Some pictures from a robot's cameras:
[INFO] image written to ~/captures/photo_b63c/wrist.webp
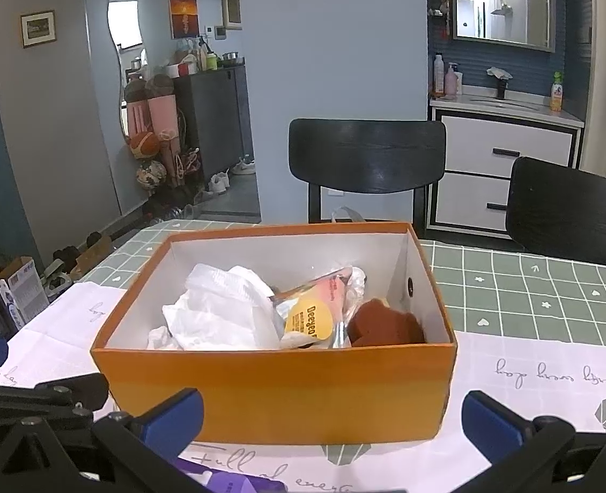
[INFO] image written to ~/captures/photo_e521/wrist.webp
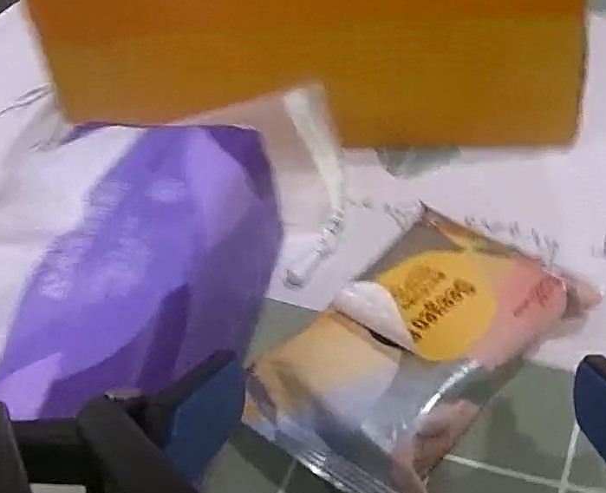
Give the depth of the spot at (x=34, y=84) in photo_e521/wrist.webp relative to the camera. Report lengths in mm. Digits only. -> 483
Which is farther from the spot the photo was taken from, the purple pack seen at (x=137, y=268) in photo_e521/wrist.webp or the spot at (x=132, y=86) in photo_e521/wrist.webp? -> spot at (x=132, y=86) in photo_e521/wrist.webp
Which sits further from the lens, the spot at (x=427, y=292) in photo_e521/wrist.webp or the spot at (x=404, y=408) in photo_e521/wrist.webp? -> spot at (x=427, y=292) in photo_e521/wrist.webp
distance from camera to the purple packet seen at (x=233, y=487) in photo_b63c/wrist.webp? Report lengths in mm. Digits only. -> 221
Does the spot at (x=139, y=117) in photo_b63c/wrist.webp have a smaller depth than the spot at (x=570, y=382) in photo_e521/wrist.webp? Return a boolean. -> False
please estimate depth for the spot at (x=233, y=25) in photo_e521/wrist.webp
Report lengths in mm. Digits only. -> 302
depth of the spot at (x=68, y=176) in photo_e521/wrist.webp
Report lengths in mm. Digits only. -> 234
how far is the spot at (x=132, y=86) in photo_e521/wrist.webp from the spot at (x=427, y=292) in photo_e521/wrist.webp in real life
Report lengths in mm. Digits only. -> 209
